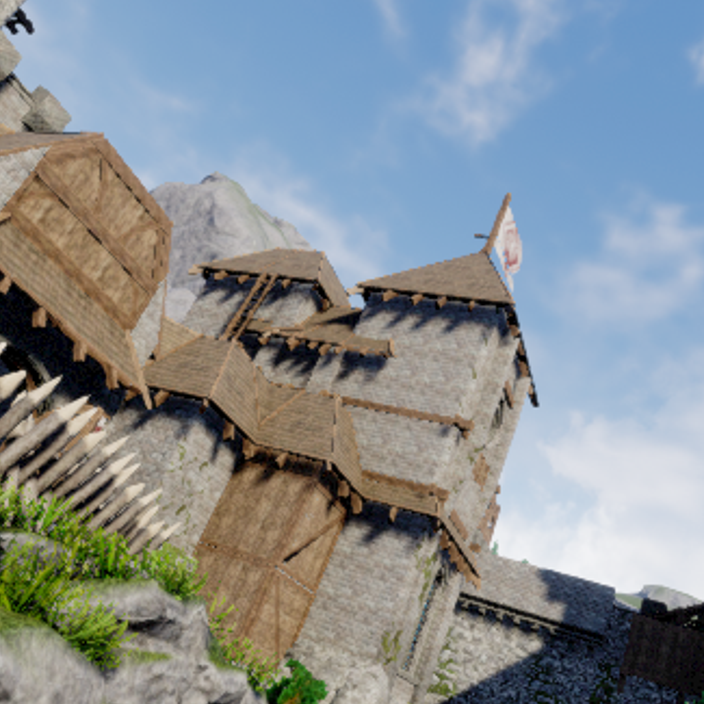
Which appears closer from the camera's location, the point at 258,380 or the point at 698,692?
the point at 258,380

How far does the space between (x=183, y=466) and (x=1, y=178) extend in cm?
949

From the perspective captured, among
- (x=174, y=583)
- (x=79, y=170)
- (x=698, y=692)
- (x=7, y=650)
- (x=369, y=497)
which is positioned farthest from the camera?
(x=698, y=692)

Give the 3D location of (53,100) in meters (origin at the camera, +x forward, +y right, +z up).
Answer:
(32.42, -12.82, 10.74)

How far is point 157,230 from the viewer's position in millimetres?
19431

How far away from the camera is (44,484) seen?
11.0m

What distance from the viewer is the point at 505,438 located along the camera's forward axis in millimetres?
29045

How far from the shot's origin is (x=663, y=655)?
32365 mm

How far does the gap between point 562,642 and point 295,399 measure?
20515 mm

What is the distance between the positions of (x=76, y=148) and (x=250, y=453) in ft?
34.7

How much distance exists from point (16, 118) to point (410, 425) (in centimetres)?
2141

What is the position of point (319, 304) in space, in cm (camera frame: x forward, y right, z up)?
(3237, -135, 203)

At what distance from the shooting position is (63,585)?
813 centimetres

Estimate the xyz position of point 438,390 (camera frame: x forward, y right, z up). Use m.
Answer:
(26.29, 3.40, -1.60)

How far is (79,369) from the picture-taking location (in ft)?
59.1

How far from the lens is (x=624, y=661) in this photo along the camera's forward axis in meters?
32.8

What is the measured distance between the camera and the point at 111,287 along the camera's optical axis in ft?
60.4

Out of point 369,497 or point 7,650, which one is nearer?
point 7,650

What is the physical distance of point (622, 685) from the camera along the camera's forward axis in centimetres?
3223

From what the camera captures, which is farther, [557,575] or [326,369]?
[557,575]

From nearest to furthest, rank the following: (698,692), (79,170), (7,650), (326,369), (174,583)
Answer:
(7,650) → (174,583) → (79,170) → (326,369) → (698,692)

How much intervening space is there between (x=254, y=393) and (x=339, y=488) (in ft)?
15.7

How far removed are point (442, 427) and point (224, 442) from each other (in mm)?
7890
